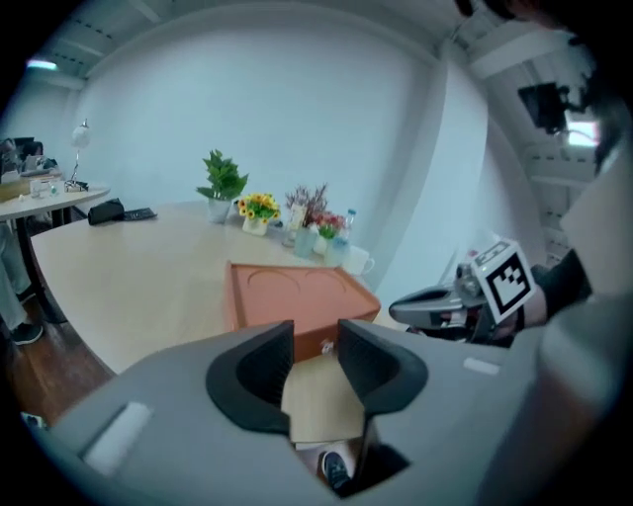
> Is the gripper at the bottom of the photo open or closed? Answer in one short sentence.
The gripper is open.
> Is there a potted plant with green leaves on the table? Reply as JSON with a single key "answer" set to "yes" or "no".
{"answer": "yes"}
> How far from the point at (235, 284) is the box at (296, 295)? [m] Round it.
approximately 0.09 meters
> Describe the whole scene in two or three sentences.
A fisheye view shows a pale table against a white wall, with an orange-brown box near the front and a row of plants and flowers behind it. A gripper with two black fingers reaches in from the bottom, and another device with a black-and-white square marker is on the right. On the left there is another table with a lamp, and part of a person's legs can be seen.
